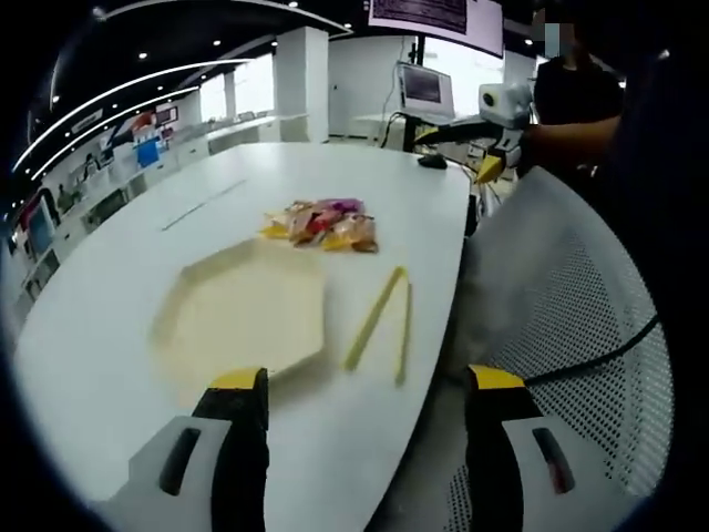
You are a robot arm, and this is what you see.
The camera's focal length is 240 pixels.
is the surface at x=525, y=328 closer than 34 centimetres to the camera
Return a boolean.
True
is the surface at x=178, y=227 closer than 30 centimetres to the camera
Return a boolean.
False
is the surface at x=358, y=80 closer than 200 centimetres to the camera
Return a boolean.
False
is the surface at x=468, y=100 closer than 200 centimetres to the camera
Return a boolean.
False
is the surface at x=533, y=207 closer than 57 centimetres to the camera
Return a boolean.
True
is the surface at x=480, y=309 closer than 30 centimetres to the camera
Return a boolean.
True
